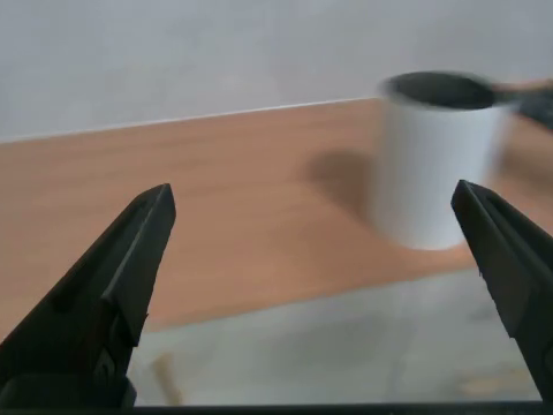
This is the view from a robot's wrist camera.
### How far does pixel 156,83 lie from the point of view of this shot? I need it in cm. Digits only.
90.0

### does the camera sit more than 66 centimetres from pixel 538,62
yes

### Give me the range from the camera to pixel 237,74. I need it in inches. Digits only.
36.5

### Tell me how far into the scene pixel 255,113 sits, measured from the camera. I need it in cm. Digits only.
97.6

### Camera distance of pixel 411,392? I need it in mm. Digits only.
775

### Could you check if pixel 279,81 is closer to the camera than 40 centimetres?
no

